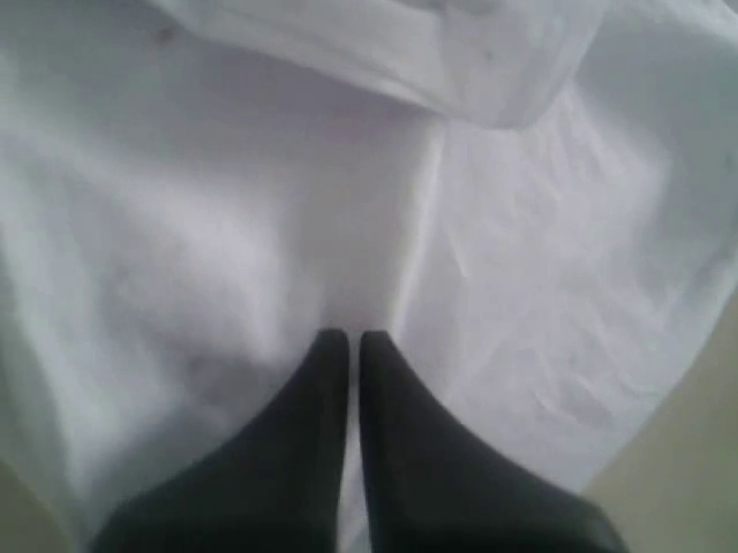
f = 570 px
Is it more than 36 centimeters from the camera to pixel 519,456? No.
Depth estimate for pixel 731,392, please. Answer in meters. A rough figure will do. 0.30 meters.
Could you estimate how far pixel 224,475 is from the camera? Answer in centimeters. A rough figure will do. 6 centimeters.
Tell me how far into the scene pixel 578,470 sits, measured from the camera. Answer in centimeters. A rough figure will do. 22 centimeters.
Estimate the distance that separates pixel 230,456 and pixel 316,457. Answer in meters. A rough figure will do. 0.01 meters.
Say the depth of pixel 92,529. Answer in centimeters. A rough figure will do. 11 centimeters.
